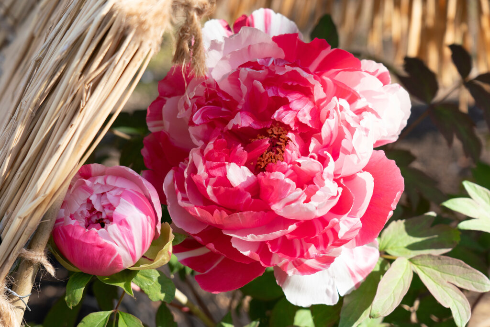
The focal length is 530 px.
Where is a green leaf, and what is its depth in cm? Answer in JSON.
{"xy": [417, 237], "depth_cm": 38.1}
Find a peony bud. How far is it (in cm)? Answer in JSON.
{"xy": [107, 219], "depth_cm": 31.1}
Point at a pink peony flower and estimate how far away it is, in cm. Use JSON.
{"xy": [277, 159], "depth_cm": 34.2}
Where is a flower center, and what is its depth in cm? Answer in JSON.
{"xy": [273, 146], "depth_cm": 35.1}
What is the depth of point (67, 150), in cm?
27.9
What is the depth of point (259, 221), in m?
0.311
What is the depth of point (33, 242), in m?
0.298
